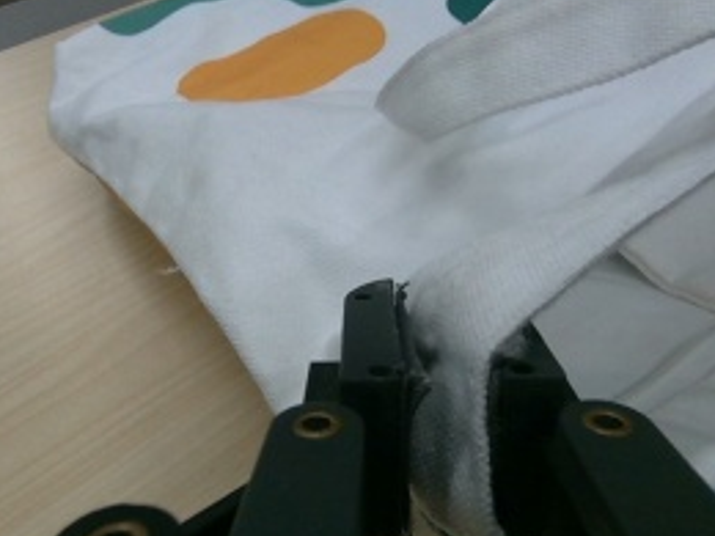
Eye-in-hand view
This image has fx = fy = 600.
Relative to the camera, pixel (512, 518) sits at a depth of three inches.
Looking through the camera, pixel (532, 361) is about three inches away.
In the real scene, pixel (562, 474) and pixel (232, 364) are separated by seven inches, point to point.
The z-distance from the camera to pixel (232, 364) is nine inches.
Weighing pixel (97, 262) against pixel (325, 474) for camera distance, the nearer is pixel (325, 474).
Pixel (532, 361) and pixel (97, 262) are ten inches apart.
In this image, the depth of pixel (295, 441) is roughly three inches.
